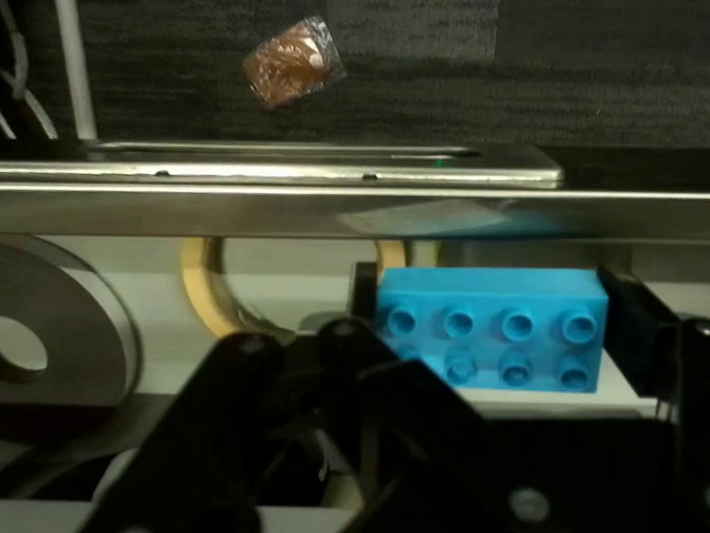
I need the actual distance from the surface at (436, 120) to the surface at (705, 37), not the on-screen one.
0.527 meters

depth of the surface at (182, 110) relative to the surface at (190, 363), how much more
0.832 meters

From this vantage point, how far off is the surface at (705, 37)?
0.987 meters

What distance separates the surface at (279, 109) from the surface at (190, 363)?
0.896 meters

